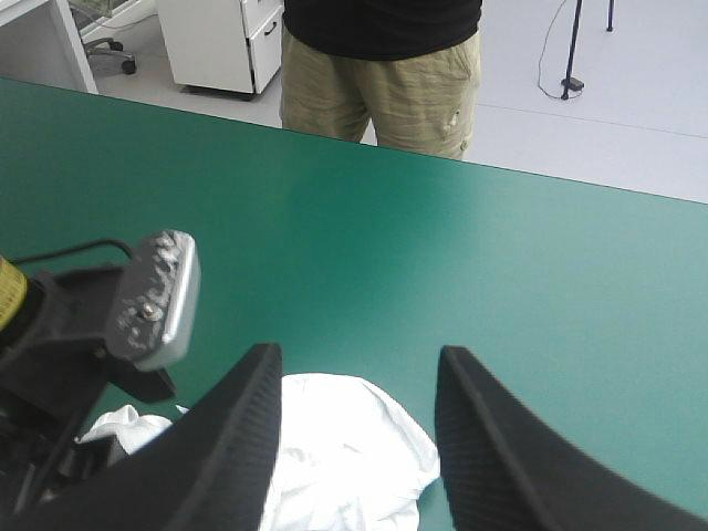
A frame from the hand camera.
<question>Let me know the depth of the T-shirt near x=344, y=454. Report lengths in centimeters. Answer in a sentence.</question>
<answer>From the viewpoint of this photo, the T-shirt near x=344, y=454 is 45.5 cm away.</answer>
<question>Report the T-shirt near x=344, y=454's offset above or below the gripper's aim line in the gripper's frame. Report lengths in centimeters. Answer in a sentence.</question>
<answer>Aligning the fingers with the T-shirt near x=344, y=454, as seen in the wrist camera, takes a vertical move of 25.4 cm down.</answer>
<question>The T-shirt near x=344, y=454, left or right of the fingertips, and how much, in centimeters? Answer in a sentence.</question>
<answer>The horizontal offset in the image from the tool tip to the T-shirt near x=344, y=454 is 0.9 cm left.</answer>
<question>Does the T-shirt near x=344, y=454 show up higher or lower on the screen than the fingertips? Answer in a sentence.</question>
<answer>In the shot, the T-shirt near x=344, y=454 appears lower than the fingertips.</answer>
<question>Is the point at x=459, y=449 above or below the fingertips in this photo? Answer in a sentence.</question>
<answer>The point at x=459, y=449 appears below the fingertips in the photo.</answer>
